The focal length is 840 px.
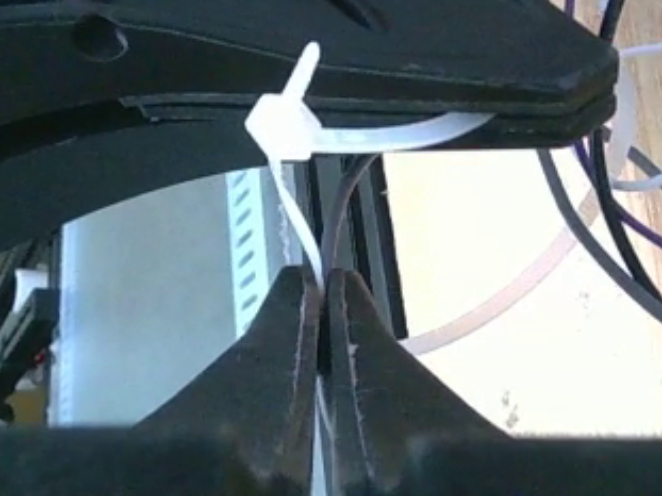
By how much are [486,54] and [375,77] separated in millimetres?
17

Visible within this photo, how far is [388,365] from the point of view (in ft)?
0.322

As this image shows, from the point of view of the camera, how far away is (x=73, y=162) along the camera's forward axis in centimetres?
15.3

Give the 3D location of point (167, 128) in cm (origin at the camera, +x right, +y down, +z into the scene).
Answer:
(-2.9, -2.1, 14.8)

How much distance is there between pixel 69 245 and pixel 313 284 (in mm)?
659

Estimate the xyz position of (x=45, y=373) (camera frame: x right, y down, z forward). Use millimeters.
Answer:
(-279, 122, 835)

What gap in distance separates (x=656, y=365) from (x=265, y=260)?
21.8 centimetres

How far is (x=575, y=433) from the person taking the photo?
221 millimetres

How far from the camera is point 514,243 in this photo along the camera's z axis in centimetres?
24.8

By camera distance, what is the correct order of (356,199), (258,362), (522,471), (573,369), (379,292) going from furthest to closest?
(356,199), (379,292), (573,369), (258,362), (522,471)

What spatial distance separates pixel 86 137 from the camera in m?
0.149

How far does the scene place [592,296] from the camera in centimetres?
22.0

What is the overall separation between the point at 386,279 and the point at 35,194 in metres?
0.168

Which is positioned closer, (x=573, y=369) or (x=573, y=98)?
(x=573, y=98)

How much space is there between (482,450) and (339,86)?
0.328ft

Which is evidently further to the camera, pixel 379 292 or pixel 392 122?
pixel 379 292

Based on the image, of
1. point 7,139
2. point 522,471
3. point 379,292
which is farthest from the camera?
point 379,292

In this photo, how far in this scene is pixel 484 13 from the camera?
130 mm

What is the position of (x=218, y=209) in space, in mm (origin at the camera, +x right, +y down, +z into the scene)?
(-60, -21, 448)

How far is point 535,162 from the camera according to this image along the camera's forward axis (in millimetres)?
244

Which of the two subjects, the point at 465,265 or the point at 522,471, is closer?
the point at 522,471

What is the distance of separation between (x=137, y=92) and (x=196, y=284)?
0.331 meters

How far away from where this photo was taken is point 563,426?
22.5 cm
